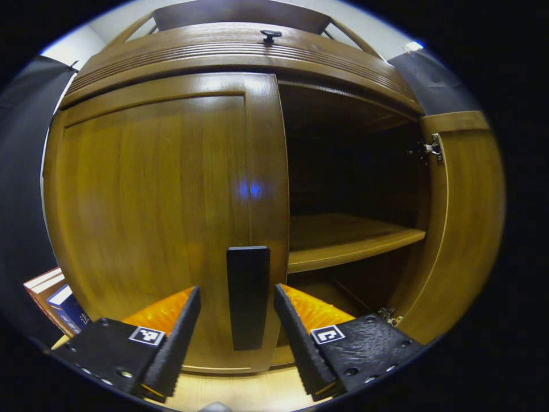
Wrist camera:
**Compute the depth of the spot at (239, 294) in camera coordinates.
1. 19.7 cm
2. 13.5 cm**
2.

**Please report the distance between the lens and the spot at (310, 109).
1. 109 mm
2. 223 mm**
2.

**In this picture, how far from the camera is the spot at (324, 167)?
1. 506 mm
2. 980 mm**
1.

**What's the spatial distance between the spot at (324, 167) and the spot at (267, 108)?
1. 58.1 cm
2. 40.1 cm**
2.

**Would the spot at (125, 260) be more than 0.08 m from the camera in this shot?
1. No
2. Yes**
2.

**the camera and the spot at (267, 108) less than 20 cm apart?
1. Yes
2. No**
1.

